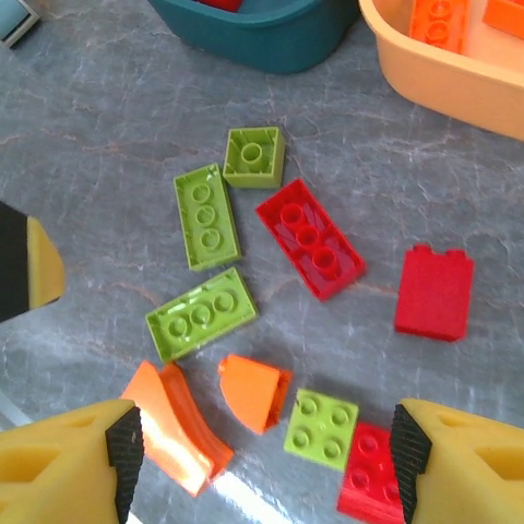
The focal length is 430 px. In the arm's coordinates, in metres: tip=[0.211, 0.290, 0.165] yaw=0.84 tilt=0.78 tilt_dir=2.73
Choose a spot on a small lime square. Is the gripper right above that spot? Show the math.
Small lime square: pixel (321, 421)
Spot straight below the gripper: (341, 396)
Error right in the picture: about -0.011 m
Error up in the picture: about -0.012 m
Picture right, in the arm's axes = (cos(yaw), sin(yaw)) = (cos(0.84), sin(0.84)) = (0.667, 0.745)
Picture up, in the arm's axes = (-sin(yaw), cos(yaw)) = (-0.745, 0.667)
Move = error right * picture right + error up * picture up = -0.011 * (0.667, 0.745) + (-0.012) * (-0.745, 0.667) = (0.002, -0.016) m
New position = tip + move = (0.211, 0.290) + (0.002, -0.016) = (0.213, 0.274) m
Distance to move = sqrt(0.002^2 + (-0.016)^2) = 0.016 m
Lined up (within 0.02 m)? 0.016 < 0.02, so yes
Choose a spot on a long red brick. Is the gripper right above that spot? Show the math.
Long red brick: pixel (310, 239)
Spot straight below the gripper: (341, 396)
Error right in the picture: about -0.014 m
Error up in the picture: about 0.084 m
Picture right, in the arm's axes = (cos(yaw), sin(yaw)) = (cos(0.84), sin(0.84)) = (0.667, 0.745)
Picture up, in the arm's axes = (-sin(yaw), cos(yaw)) = (-0.745, 0.667)
Move = error right * picture right + error up * picture up = -0.014 * (0.667, 0.745) + 0.084 * (-0.745, 0.667) = (-0.072, 0.046) m
New position = tip + move = (0.211, 0.290) + (-0.072, 0.046) = (0.139, 0.336) m
Distance to move = sqrt((-0.072)^2 + 0.046^2) = 0.085 m
Lined up (within 0.02 m)? 0.085 >= 0.02, so no
